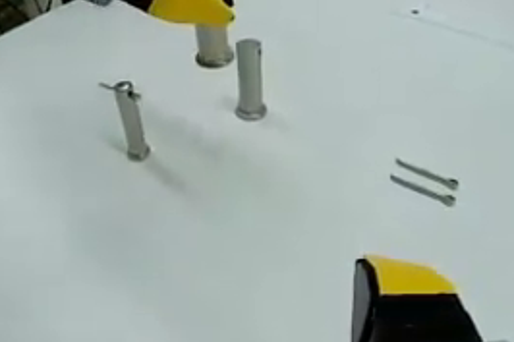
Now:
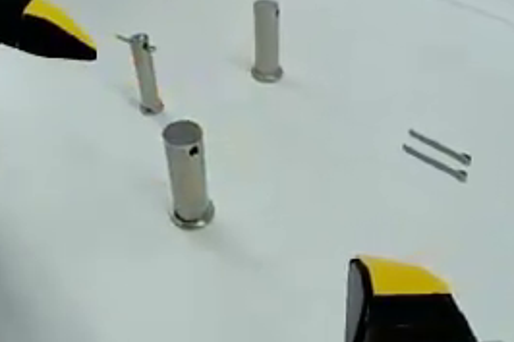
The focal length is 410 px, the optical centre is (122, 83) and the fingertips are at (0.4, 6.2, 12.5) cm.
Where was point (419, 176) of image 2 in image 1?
[407, 204]
